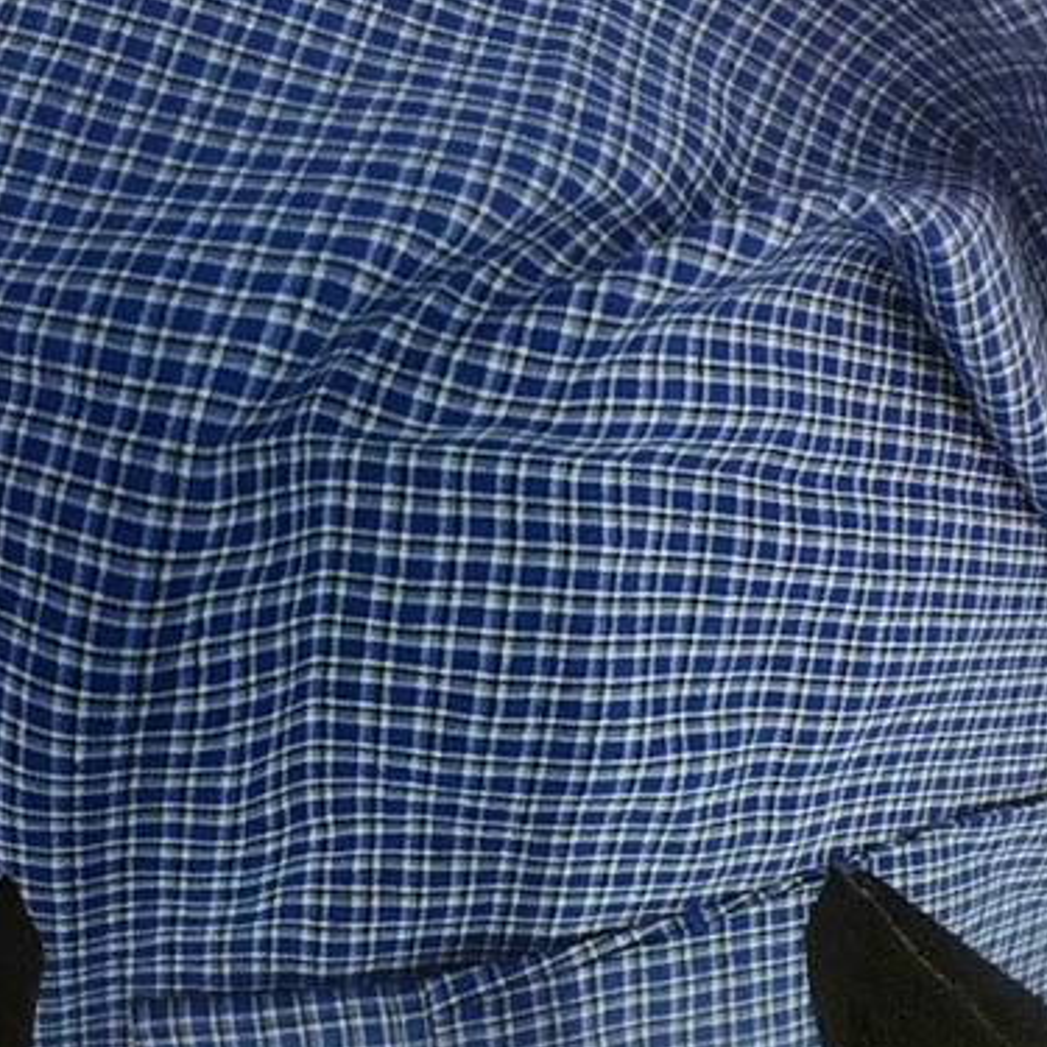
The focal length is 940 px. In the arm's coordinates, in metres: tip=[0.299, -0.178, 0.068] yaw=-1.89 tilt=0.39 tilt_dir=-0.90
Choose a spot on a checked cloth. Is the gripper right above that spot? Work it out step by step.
Checked cloth: at (478, 411)
Where the gripper would land: (345, 742)
Error right in the image: about 0.022 m
Error up in the image: about 0.054 m
Image right, in the arm's axes = (cos(yaw), sin(yaw)) = (cos(-1.89), sin(-1.89)) = (-0.314, -0.949)
Image up, in the arm's axes = (-sin(yaw), cos(yaw)) = (0.949, -0.314)
Move = error right * image right + error up * image up = 0.022 * (-0.314, -0.949) + 0.054 * (0.949, -0.314) = (0.044, -0.038) m
Goal = tip + move = (0.299, -0.178) + (0.044, -0.038) = (0.343, -0.216) m
Distance to move = sqrt(0.044^2 + (-0.038)^2) = 0.058 m
Lined up (within 0.02 m)? 0.058 >= 0.02, so no
